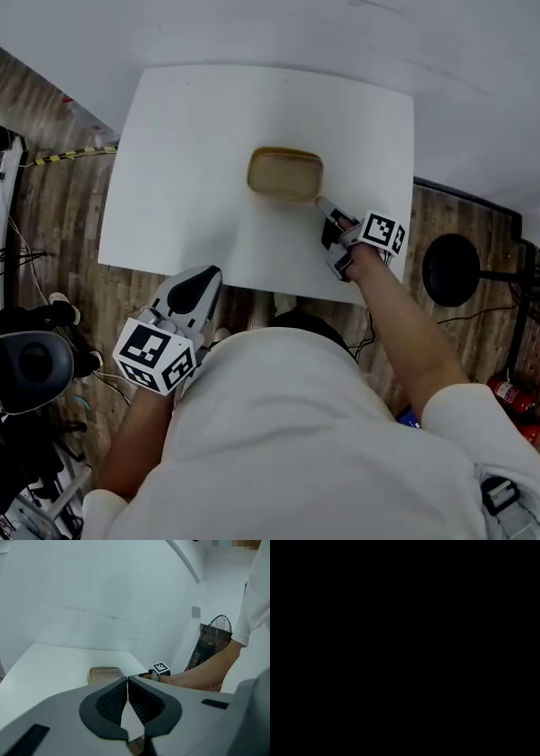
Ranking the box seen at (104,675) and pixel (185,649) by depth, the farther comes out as pixel (185,649).
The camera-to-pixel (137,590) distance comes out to 602 mm.
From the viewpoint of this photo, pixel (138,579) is 559 mm away.
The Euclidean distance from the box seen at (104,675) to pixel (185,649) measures 1543 mm.
